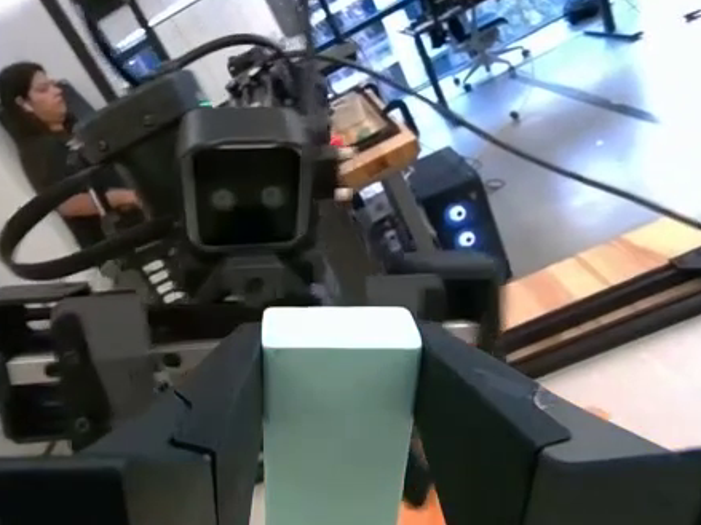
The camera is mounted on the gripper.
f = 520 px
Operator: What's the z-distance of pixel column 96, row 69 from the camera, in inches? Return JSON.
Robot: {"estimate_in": 59.6}
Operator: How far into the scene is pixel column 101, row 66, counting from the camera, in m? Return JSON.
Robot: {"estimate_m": 1.528}
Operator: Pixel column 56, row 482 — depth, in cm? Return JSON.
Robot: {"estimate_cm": 3.3}
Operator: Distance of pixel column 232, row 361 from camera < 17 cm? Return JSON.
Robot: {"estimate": true}
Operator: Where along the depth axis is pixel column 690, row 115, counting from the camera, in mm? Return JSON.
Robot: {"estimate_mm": 2759}
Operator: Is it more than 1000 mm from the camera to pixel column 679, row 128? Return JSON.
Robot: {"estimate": true}
